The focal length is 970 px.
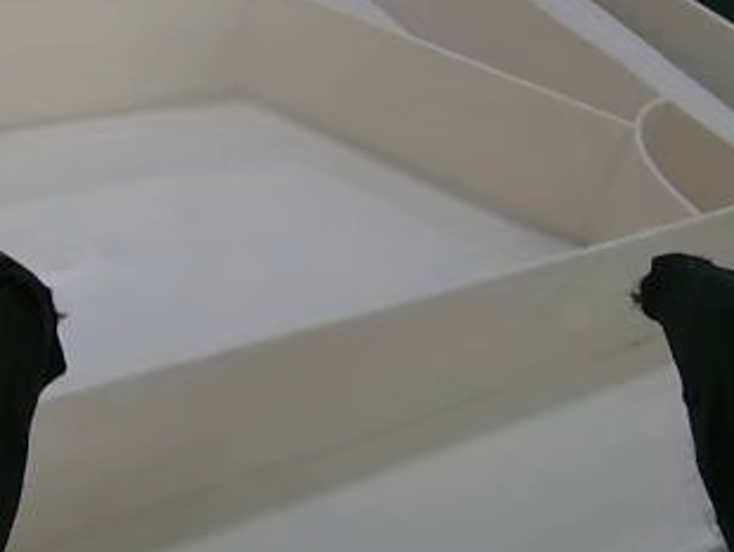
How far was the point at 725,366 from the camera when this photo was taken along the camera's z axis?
92 mm

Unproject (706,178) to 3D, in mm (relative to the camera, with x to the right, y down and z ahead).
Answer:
(76, -22, 221)

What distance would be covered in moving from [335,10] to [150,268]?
8.3 centimetres

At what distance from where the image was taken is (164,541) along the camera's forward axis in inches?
5.67

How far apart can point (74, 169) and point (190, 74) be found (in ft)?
0.13

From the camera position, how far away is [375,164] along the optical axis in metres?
0.23

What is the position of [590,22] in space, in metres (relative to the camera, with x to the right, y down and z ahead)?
(0.060, -0.068, 0.262)

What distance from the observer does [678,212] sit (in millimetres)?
201

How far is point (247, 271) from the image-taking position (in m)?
0.19

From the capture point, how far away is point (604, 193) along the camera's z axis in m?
0.21

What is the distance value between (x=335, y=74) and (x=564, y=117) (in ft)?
0.18

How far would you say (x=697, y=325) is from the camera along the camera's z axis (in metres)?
0.10

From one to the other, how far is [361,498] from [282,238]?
6.6 centimetres

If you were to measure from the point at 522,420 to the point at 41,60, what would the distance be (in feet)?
0.43

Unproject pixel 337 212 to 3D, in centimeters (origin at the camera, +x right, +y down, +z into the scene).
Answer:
(-0.6, -1.4, 21.6)

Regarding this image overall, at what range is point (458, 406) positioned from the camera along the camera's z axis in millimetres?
176

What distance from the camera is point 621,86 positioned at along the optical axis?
0.25m

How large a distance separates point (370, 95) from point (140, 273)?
76 millimetres
